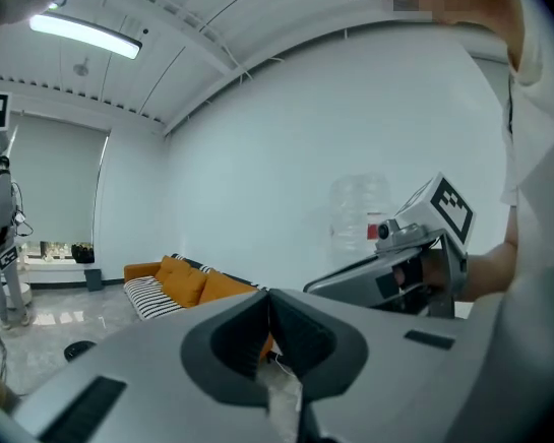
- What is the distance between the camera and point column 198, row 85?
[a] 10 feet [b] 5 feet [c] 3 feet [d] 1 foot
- [b]
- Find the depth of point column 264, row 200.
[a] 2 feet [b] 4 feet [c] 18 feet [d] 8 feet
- [b]
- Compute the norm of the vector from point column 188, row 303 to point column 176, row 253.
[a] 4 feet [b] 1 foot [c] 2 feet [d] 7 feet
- [a]
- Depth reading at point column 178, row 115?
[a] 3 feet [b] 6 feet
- [b]
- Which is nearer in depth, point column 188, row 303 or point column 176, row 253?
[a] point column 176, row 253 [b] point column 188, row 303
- [b]
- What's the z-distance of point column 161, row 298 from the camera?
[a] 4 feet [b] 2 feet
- [a]
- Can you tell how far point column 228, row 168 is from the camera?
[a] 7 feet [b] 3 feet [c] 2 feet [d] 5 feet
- [d]
